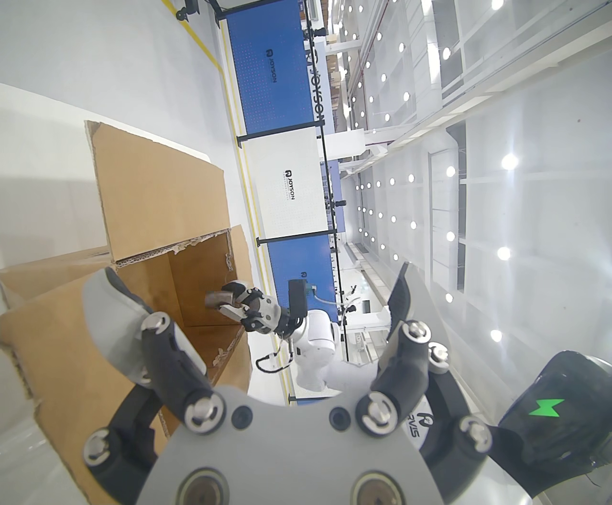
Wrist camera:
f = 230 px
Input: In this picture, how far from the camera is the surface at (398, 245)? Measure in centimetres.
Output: ~665.9 centimetres
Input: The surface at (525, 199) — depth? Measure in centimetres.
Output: ~326.3 centimetres
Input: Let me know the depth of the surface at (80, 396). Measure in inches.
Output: ~7.8 inches
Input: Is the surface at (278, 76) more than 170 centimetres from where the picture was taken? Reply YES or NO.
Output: YES
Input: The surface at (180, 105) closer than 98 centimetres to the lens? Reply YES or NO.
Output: NO
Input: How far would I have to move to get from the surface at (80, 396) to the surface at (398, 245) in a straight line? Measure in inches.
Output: ~286.1 inches
